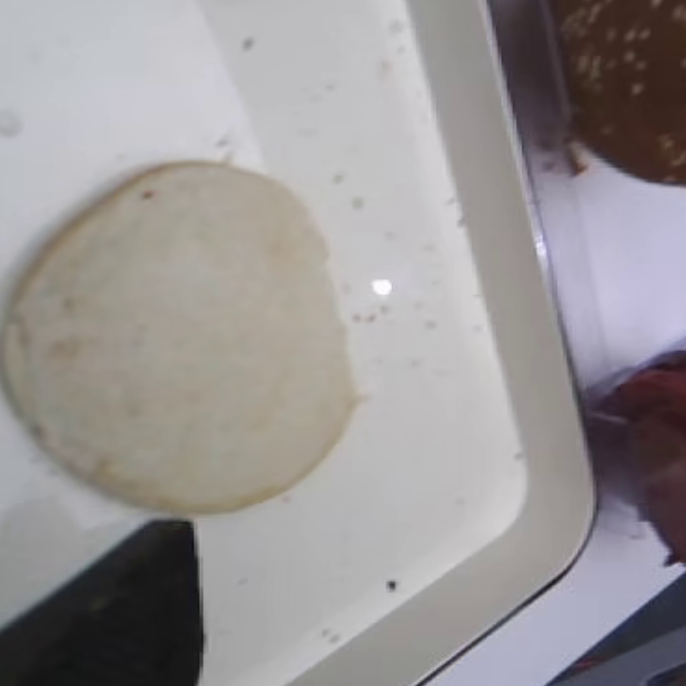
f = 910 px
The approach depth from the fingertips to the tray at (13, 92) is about 4 inches.
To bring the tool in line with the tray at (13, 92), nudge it left.
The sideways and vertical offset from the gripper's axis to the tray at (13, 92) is 4 inches left and 2 inches up.
